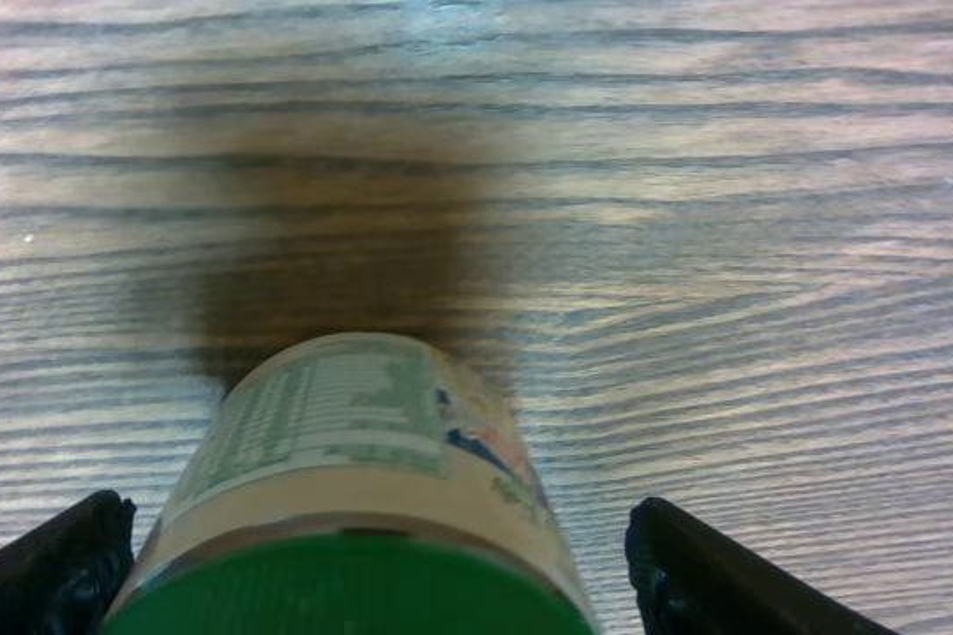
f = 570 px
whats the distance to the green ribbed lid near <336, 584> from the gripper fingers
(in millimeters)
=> 41 millimeters from the fingertips.
